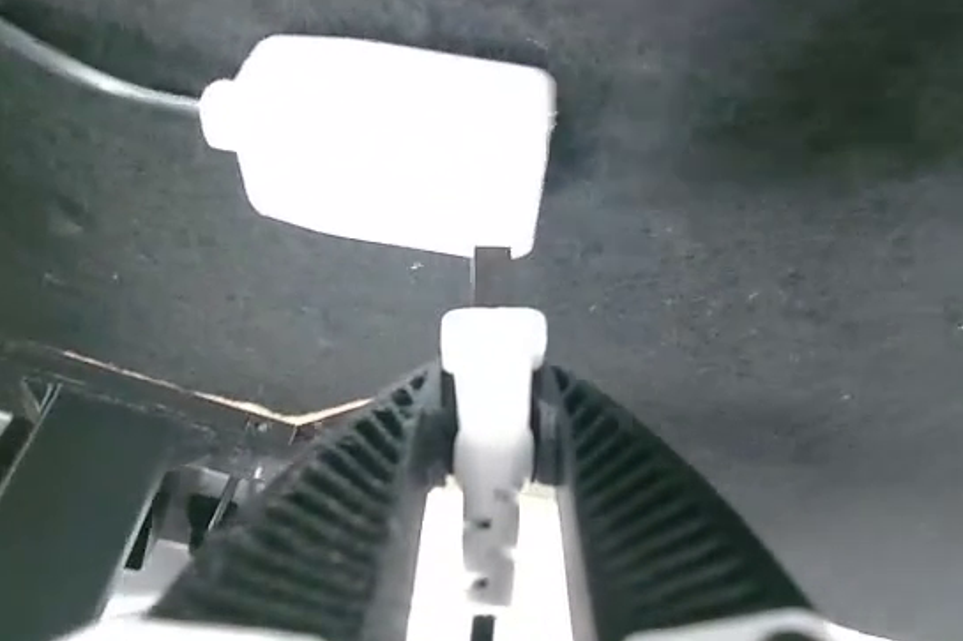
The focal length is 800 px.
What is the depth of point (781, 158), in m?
0.14
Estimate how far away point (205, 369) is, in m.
0.22
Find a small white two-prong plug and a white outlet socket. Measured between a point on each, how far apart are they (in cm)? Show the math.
Small white two-prong plug: at (492, 345), depth ≈ 12.0 cm
White outlet socket: at (393, 143), depth ≈ 12.8 cm
Offset across the image ≈ 3.5 cm
Depth offset = 12.8 − 12.0 = 0.8 cm
Distance = √(offset across the image² + depth offset²) = √(3.5² + 0.8²) = 3.6 cm
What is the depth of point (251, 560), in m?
0.09
